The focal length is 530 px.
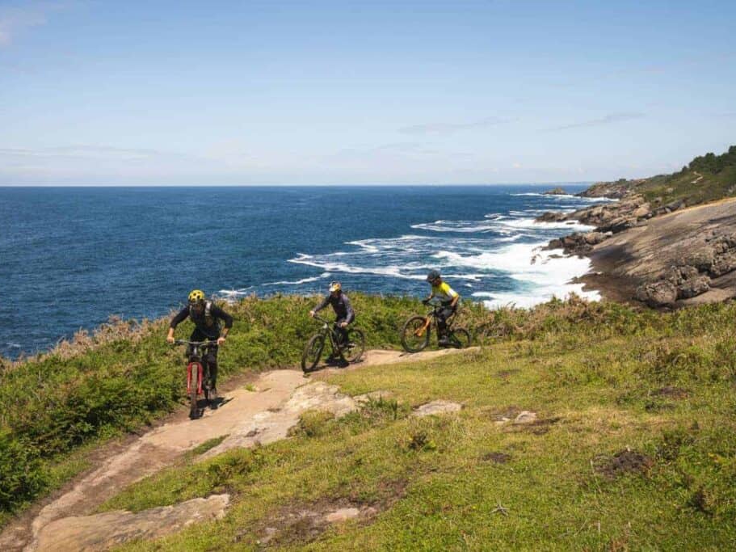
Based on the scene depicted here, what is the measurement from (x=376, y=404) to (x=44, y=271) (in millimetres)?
68310

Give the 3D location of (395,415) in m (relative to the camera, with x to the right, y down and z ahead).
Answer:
(0.57, 2.90, 11.13)

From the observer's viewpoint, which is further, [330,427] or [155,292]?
[155,292]

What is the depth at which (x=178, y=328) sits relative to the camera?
2088 centimetres

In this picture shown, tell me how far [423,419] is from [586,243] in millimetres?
62046

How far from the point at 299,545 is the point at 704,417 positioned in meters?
6.05

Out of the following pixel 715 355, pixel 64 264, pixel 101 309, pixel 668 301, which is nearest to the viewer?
pixel 715 355

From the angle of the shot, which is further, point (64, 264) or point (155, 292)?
point (64, 264)

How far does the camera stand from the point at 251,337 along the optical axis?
19.6 metres

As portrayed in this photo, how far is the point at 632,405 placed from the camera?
369 inches

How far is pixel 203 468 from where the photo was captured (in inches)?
400

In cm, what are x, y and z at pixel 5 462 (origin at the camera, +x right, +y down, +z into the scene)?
(-711, 366, 1028)

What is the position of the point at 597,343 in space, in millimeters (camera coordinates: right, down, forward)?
(6405, 1878, 15081)

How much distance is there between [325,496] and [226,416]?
6.63 metres

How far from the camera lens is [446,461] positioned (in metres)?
8.05

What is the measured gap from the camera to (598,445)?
300 inches

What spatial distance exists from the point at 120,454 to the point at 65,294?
50.4 meters

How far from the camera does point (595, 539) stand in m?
5.72

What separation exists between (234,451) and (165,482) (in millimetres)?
1417

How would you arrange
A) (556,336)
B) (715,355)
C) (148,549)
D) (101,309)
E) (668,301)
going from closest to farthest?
(148,549) → (715,355) → (556,336) → (668,301) → (101,309)

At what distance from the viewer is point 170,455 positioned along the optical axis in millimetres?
11960

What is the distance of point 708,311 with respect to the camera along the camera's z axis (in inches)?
670

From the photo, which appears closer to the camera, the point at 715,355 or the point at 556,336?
the point at 715,355
